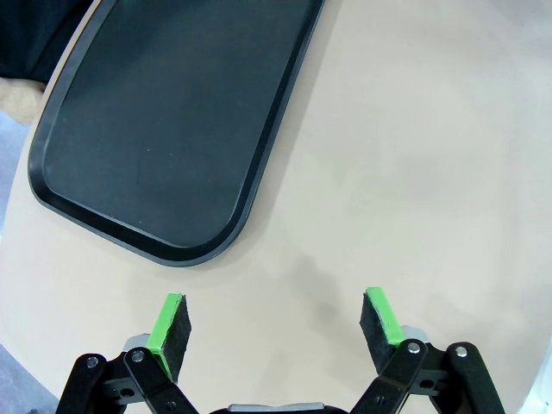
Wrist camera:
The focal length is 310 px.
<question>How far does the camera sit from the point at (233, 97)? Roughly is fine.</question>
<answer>approximately 10in</answer>
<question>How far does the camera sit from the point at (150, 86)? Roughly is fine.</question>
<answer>approximately 10in</answer>
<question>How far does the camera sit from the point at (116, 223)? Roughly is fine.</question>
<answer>approximately 10in</answer>
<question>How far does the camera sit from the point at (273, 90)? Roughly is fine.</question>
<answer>approximately 9in</answer>
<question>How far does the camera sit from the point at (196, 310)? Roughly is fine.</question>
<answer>approximately 9in</answer>
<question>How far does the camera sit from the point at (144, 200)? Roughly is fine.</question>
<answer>approximately 10in</answer>
